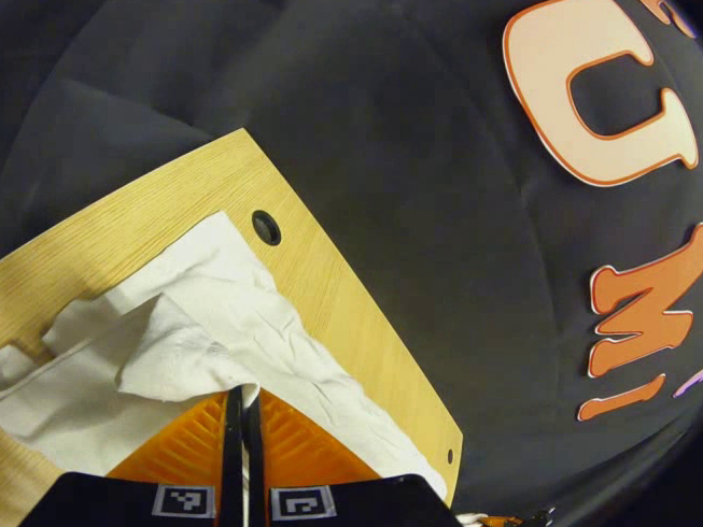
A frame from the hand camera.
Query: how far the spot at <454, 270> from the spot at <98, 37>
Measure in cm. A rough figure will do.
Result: Approx. 68cm.
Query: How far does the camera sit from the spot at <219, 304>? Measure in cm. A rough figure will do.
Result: Approx. 31cm.
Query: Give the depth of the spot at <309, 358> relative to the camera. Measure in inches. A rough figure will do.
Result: Approx. 16in.
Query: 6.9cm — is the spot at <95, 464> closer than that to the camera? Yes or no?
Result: No.
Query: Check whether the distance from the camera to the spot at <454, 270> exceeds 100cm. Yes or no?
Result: No.
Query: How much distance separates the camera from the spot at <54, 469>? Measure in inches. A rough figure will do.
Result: Approx. 5in.
